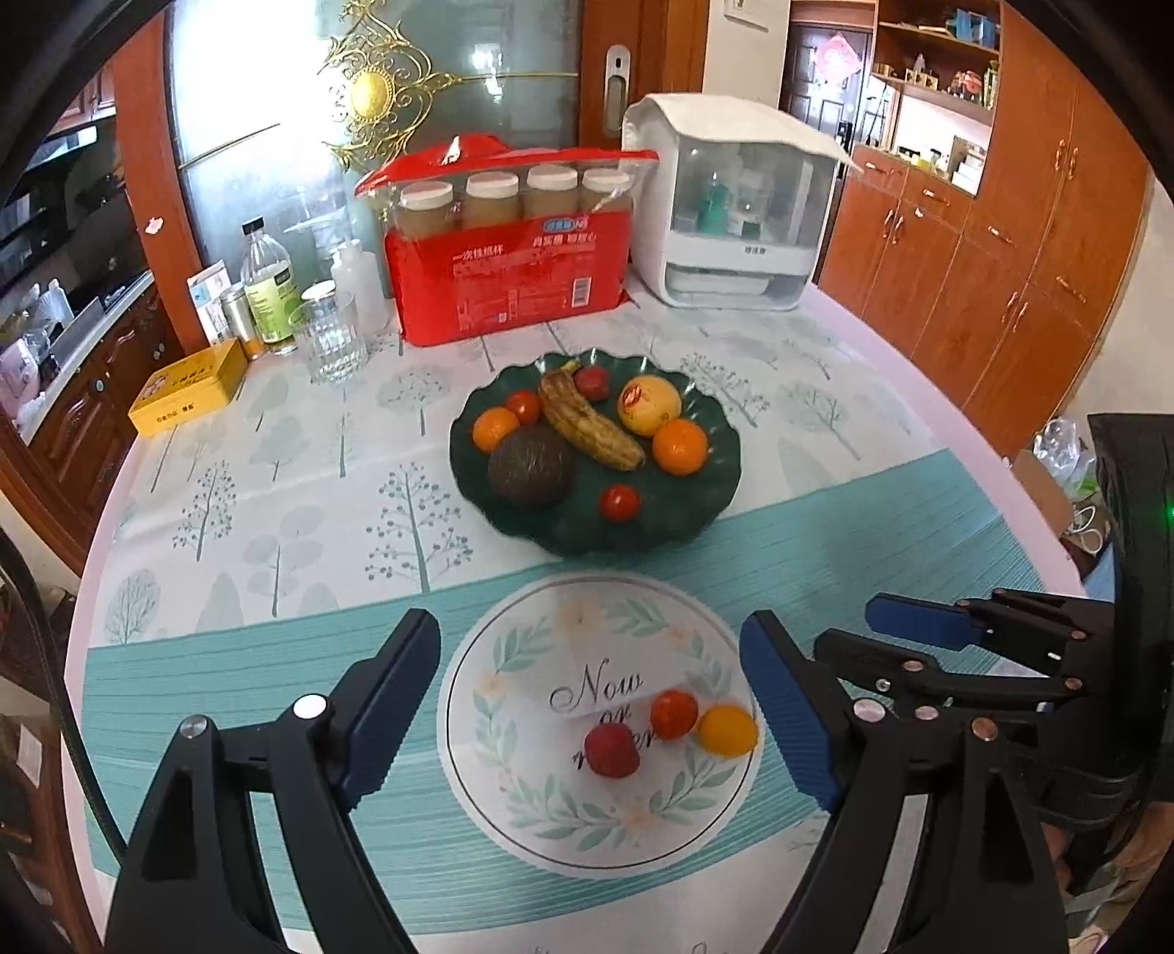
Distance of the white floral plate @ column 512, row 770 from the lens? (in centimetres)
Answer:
22.7 centimetres
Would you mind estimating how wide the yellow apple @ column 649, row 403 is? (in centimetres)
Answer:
5.5 centimetres
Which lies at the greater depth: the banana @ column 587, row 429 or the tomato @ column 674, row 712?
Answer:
the banana
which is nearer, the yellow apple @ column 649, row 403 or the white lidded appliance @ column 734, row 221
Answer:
the yellow apple
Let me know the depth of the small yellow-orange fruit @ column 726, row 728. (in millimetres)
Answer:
222 millimetres
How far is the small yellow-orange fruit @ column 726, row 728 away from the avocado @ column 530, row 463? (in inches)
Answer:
8.3 inches
